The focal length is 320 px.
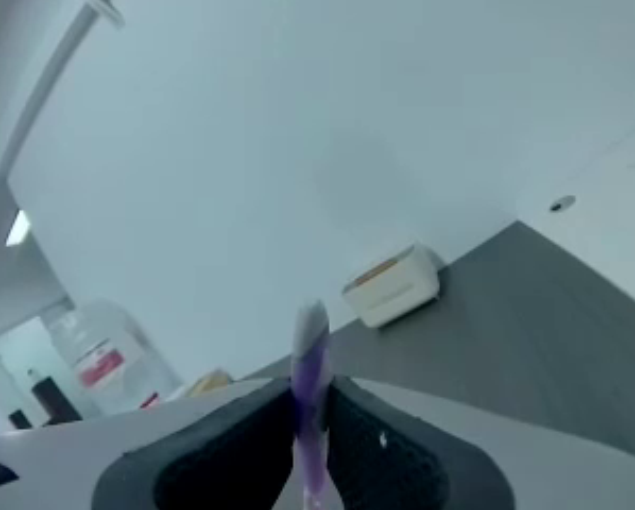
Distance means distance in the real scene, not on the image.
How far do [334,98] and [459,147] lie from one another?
30.0 cm

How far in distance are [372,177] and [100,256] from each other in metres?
0.95

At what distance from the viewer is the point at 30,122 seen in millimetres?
905

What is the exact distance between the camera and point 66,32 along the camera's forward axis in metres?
0.71

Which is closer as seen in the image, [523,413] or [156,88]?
[523,413]

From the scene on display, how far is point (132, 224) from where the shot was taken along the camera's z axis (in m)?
0.91

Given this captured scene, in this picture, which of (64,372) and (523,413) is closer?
(523,413)

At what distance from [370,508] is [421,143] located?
693 millimetres

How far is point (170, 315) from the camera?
3.229 feet

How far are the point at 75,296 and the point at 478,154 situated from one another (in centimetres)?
145.5

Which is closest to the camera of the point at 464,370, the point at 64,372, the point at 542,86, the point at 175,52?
the point at 464,370

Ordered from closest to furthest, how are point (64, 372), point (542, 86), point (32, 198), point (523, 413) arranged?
point (523, 413) → point (542, 86) → point (32, 198) → point (64, 372)

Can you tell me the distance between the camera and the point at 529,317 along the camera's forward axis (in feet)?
1.35

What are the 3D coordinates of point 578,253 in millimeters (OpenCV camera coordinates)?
(414, 6, 433)

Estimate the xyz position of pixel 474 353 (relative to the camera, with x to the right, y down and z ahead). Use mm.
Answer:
(229, 147, 441)

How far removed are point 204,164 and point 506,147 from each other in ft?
2.41

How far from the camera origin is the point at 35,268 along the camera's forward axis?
2519mm

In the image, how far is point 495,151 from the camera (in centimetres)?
63.1

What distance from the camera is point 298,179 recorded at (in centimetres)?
75.0

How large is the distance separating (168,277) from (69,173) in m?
0.54

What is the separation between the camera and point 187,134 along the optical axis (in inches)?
30.64

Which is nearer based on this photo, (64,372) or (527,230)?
(527,230)

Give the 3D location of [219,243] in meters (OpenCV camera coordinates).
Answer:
(-0.268, -0.030, 0.855)
